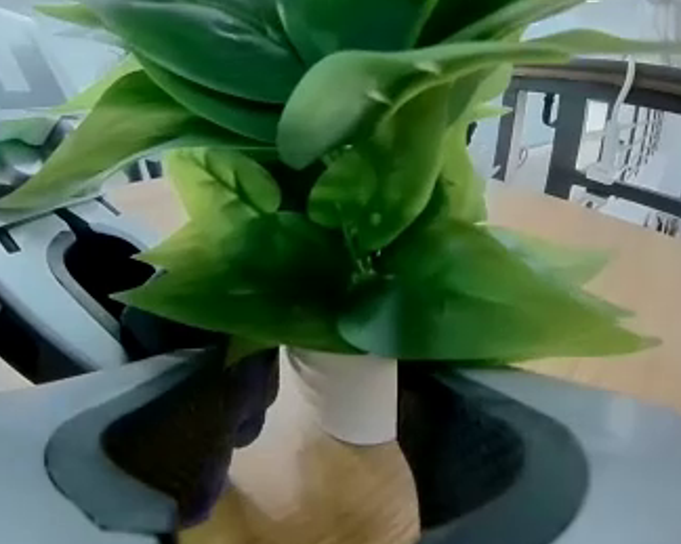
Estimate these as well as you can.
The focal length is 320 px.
* **distance between the surface at (106, 345) and the surface at (112, 358) (cm):** 0.5
* **estimated depth of the surface at (49, 314) (cm):** 8.0
* **distance camera to the surface at (36, 358) (cm):** 7.8
* **range the surface at (74, 328) to the surface at (129, 335) (cm):** 1.8
* **the surface at (129, 335) camera range (cm):** 9.6
* **the surface at (112, 358) distance from viewpoint (cm):** 8.9
